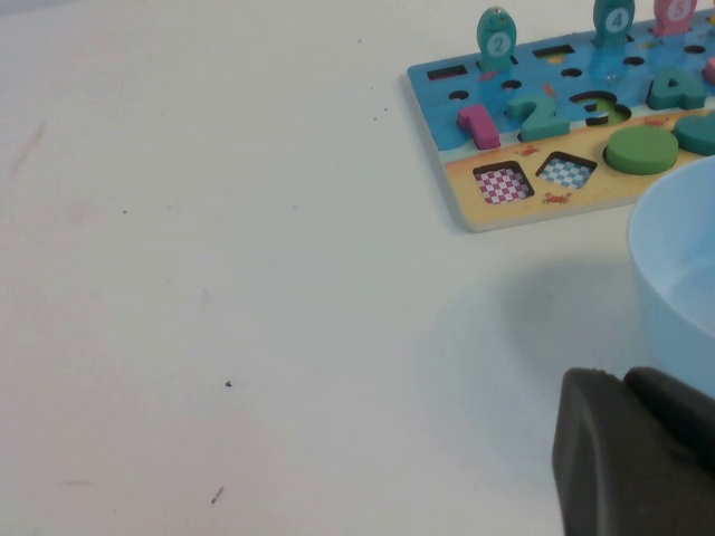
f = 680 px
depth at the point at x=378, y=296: 34.5 centimeters
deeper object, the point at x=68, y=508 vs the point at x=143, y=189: the point at x=143, y=189
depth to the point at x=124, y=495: 27.9 centimeters
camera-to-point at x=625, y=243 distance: 34.9 centimeters
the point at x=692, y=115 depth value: 40.7 centimeters
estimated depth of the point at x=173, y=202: 42.7 centimeters
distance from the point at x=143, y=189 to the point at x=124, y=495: 22.2 centimeters
